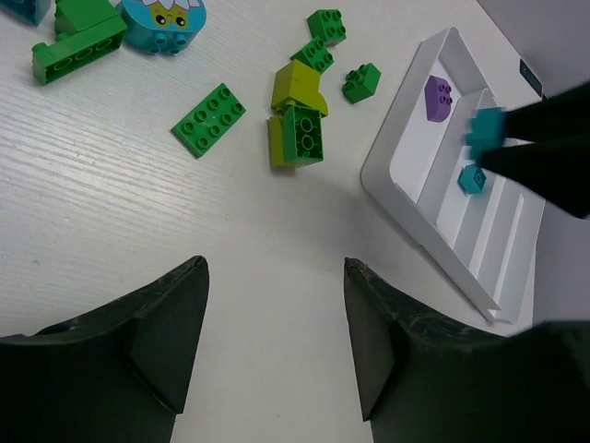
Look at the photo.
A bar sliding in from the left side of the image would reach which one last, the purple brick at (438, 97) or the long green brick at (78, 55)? The purple brick.
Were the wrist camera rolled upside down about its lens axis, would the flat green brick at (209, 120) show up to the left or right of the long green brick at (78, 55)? Left.
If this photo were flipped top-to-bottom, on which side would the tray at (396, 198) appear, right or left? Right.
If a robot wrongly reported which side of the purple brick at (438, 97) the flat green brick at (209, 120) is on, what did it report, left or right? Right.
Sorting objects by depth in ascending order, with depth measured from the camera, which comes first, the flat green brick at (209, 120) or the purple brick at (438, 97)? The flat green brick.
